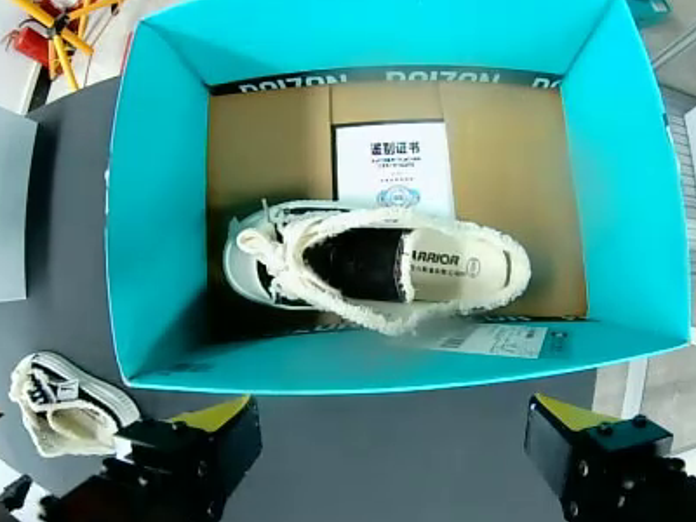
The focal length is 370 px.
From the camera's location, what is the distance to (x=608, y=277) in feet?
0.894

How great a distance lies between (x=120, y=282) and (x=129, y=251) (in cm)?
2.6

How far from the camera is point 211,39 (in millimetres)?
268

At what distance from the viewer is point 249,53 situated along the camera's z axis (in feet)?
0.969

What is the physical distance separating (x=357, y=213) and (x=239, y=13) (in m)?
0.197

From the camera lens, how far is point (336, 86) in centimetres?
35.3

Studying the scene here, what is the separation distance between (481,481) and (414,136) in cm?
37.2

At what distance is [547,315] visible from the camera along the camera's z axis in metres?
0.317

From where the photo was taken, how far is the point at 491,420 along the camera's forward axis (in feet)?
1.077

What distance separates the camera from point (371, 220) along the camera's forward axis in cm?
24.9

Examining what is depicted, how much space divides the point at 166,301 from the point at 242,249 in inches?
3.19

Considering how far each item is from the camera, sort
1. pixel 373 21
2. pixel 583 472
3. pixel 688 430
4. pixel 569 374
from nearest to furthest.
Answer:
pixel 583 472 < pixel 373 21 < pixel 569 374 < pixel 688 430

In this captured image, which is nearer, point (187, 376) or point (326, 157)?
point (187, 376)

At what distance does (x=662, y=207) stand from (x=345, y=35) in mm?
293

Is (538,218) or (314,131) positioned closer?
(538,218)

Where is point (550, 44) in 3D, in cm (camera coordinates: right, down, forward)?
(17.9, -20.6, 25.9)

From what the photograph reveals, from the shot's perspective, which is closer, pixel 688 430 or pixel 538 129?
pixel 538 129

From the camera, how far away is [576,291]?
1.026 ft

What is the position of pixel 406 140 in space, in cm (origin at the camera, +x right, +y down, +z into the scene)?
(5.5, -12.0, 34.5)

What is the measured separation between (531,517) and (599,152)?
41.7cm

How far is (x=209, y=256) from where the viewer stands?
0.360 m

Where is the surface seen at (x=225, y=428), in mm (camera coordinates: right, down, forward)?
(-34, 44, 87)

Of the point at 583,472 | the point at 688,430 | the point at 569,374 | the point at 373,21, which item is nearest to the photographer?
the point at 583,472
